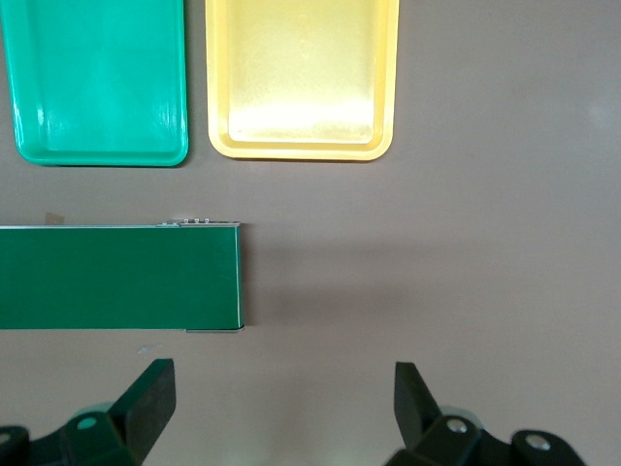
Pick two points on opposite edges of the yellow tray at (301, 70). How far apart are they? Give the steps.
Real size: about 26.3 cm
Opposite edges: (208, 80), (394, 80)
Apparent size = 394 - 208 = 186 px
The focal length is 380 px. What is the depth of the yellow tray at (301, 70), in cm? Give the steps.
Distance from the camera = focal length * real size / apparent size = 380 * 26.3 / 186 = 53.7 cm
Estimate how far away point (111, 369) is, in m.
0.63
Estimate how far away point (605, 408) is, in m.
0.63
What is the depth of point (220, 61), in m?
0.53
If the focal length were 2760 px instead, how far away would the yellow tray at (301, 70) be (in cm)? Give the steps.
Distance from the camera = focal length * real size / apparent size = 2760 * 26.3 / 186 = 390.3 cm
